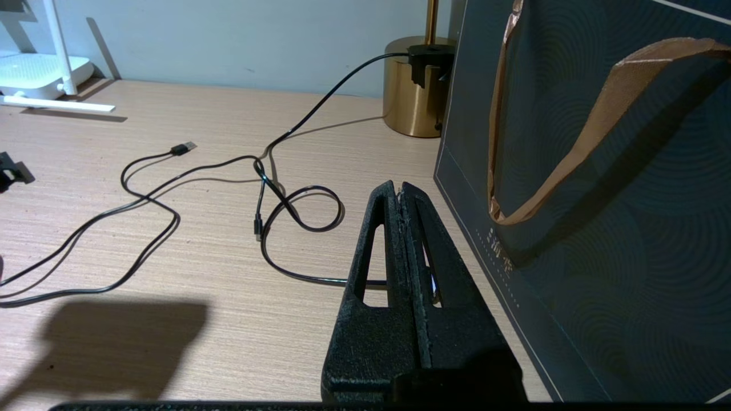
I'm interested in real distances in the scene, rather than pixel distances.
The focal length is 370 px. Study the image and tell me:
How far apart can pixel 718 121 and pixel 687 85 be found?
0.063ft

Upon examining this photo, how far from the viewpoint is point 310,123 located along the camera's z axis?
0.571 metres

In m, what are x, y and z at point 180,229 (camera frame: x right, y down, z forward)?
(-0.202, 0.024, 0.401)

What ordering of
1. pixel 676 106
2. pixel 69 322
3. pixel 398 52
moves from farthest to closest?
pixel 398 52
pixel 69 322
pixel 676 106

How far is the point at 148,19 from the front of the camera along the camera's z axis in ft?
1.988

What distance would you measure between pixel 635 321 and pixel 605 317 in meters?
0.022

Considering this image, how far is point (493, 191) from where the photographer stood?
306 millimetres

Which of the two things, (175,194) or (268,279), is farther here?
(175,194)

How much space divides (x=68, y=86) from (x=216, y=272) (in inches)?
19.65

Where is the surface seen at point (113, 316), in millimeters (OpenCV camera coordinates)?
(-220, 96, 322)

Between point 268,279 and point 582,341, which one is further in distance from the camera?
point 268,279

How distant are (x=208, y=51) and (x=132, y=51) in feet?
0.470

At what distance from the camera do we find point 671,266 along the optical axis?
6.69 inches

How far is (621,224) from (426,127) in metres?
0.364

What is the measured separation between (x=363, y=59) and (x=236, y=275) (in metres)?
0.425

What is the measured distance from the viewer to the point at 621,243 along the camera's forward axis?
7.73 inches

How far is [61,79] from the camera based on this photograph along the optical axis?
0.600 meters

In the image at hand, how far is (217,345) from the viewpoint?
30.4 centimetres

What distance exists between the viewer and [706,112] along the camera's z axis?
145mm

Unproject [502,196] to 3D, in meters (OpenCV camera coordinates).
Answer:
(0.111, -0.008, 0.296)

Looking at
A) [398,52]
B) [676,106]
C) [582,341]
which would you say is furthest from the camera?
[398,52]

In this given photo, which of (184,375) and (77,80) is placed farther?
(77,80)

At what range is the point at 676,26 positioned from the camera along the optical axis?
0.150 meters
